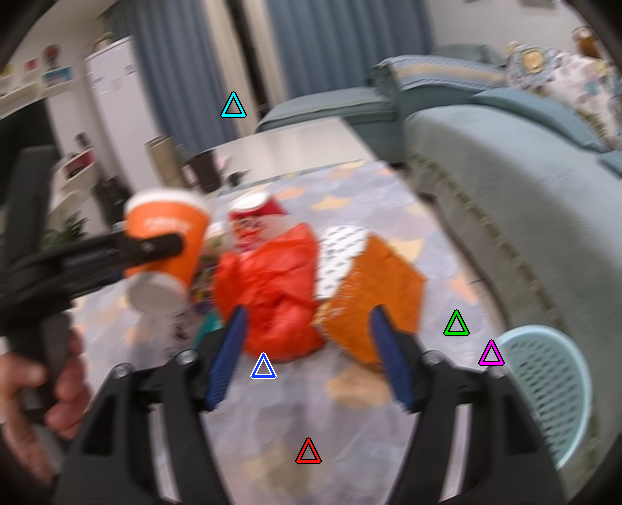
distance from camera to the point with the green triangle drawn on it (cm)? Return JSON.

{"result_cm": 17.1}

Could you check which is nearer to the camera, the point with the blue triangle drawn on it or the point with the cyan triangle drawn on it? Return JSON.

{"result": "point with the blue triangle drawn on it"}

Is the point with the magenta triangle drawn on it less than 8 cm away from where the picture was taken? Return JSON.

{"result": false}

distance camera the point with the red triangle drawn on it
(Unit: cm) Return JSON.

{"result_cm": 12.4}

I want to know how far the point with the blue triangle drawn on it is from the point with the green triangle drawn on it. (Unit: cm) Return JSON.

{"result_cm": 16.9}

